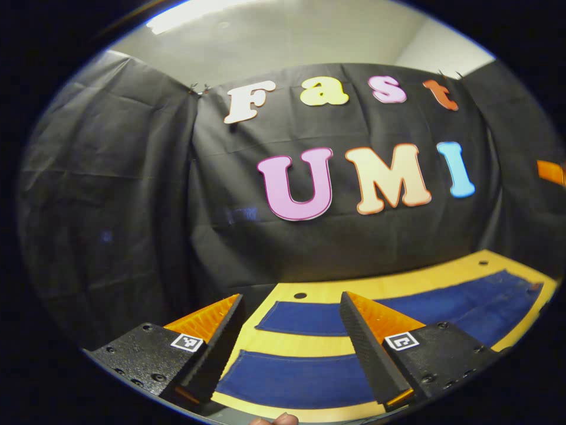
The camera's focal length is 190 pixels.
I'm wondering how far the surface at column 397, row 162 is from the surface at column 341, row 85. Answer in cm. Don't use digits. fifty-two centimetres
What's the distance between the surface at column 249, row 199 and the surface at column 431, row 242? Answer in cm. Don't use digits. eighty-six centimetres
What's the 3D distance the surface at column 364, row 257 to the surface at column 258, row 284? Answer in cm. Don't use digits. fifty-three centimetres
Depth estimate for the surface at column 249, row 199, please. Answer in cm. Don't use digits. eighty-one centimetres
